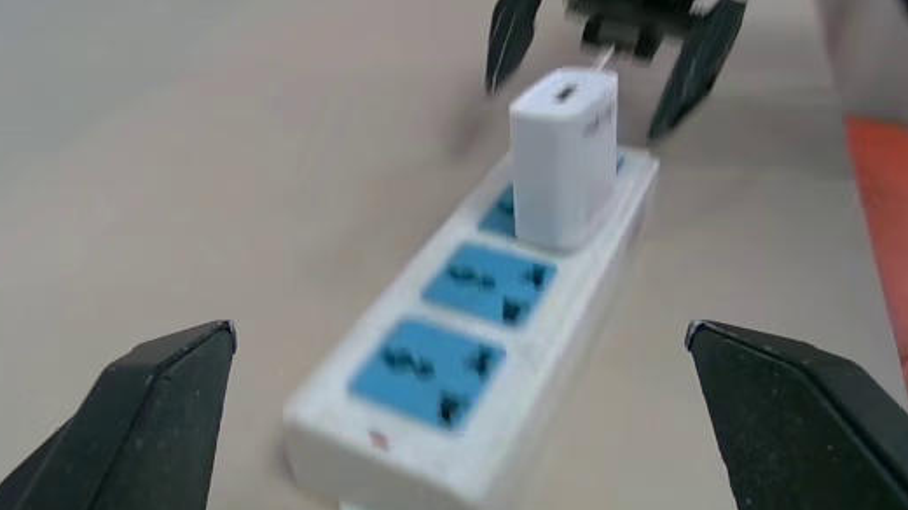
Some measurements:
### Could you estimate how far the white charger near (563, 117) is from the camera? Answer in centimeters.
21

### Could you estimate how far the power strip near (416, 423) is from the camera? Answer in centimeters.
18

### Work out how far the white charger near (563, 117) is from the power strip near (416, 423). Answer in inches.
4

